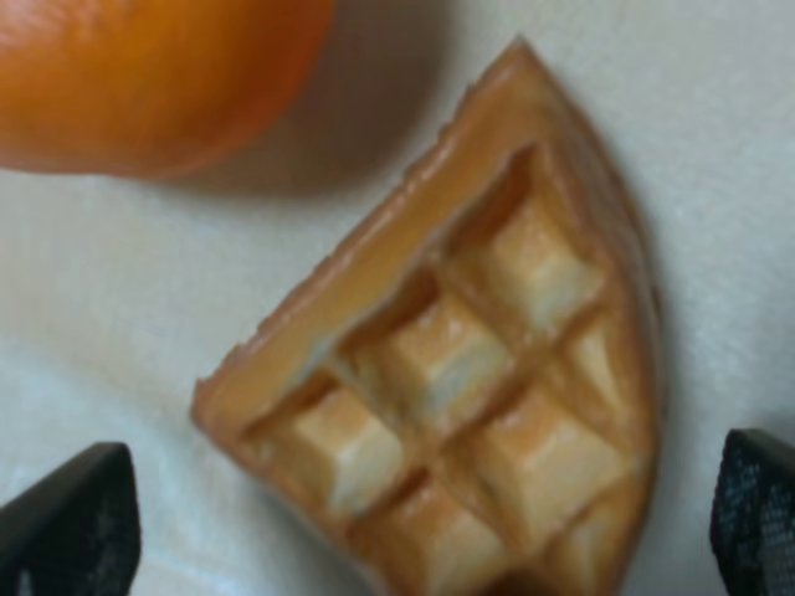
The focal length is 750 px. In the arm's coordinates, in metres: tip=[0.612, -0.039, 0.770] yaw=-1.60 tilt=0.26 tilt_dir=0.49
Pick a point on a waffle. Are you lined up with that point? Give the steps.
Waffle: at (472, 397)
Going straight down, the gripper lands at: (415, 487)
Error right in the picture ≈ 0.008 m
Error up in the picture ≈ 0.017 m
Picture right, in the arm's axes = (cos(yaw), sin(yaw)) = (cos(-1.60), sin(-1.60)) = (-0.029, -1.000)
Picture up, in the arm's axes = (-sin(yaw), cos(yaw)) = (1.000, -0.029)
Move = error right * picture right + error up * picture up = 0.008 * (-0.029, -1.000) + 0.017 * (1.000, -0.029) = (0.017, -0.008) m
New position = tip + move = (0.612, -0.039) + (0.017, -0.008) = (0.629, -0.047) m
Length of the move = sqrt(0.017^2 + (-0.008)^2) = 0.019 m
Lined up (within 0.02 m)? 0.019 < 0.02, so yes
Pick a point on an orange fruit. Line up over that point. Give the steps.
Orange fruit: at (149, 75)
Going straight down, the gripper lands at: (415, 487)
Error right in the picture ≈ -0.034 m
Error up in the picture ≈ 0.061 m
Picture right, in the arm's axes = (cos(yaw), sin(yaw)) = (cos(-1.60), sin(-1.60)) = (-0.029, -1.000)
Picture up, in the arm's axes = (-sin(yaw), cos(yaw)) = (1.000, -0.029)
Move = error right * picture right + error up * picture up = -0.034 * (-0.029, -1.000) + 0.061 * (1.000, -0.029) = (0.062, 0.032) m
New position = tip + move = (0.612, -0.039) + (0.062, 0.032) = (0.674, -0.007) m
Length of the move = sqrt(0.062^2 + 0.032^2) = 0.070 m
Lined up to begin with (within 0.02 m)? 0.070 >= 0.02, so no
